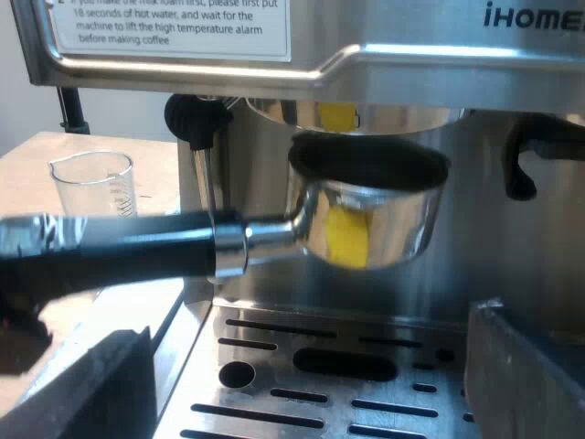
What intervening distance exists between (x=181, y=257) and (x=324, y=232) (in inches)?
2.11

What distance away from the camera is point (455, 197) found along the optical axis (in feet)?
0.966

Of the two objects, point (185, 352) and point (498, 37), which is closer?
point (498, 37)

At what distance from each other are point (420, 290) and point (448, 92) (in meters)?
0.187

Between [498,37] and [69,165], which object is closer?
[498,37]

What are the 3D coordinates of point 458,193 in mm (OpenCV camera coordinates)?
(83, -19, 293)

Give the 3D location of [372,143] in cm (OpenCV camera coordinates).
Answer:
(3.0, -3.6, 23.1)

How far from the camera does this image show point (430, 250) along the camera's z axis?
1.023 feet

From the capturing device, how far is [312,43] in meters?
0.154

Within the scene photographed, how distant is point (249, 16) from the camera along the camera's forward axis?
15.3cm

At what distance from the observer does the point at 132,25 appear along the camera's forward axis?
0.524ft

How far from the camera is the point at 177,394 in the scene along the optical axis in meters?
0.287

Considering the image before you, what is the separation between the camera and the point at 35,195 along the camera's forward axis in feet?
1.929

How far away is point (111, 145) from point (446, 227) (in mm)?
513

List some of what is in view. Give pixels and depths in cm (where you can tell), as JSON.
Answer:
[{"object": "clear measuring glass", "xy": [91, 183]}, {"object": "holder", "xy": [366, 219], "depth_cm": 19.5}, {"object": "plain light wall", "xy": [18, 101], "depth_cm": 109.5}, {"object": "espresso machine", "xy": [411, 55], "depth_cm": 15.1}, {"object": "drip tray", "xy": [274, 366], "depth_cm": 30.4}, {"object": "steam wand", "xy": [203, 174], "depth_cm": 29.7}]

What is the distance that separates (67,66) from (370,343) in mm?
219

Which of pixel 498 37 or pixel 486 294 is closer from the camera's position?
pixel 498 37

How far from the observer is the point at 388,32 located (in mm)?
150
